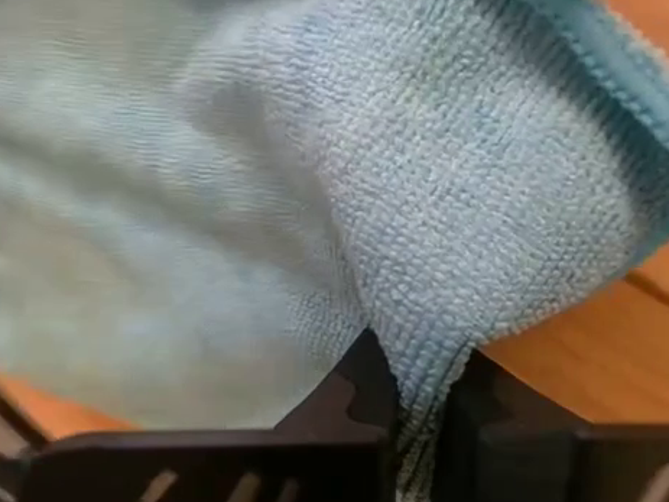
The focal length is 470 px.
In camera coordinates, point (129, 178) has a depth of 0.158 meters.
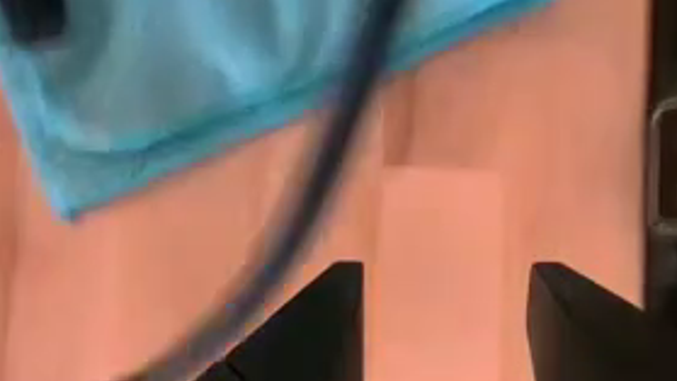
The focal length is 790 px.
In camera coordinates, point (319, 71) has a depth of 0.280 meters.
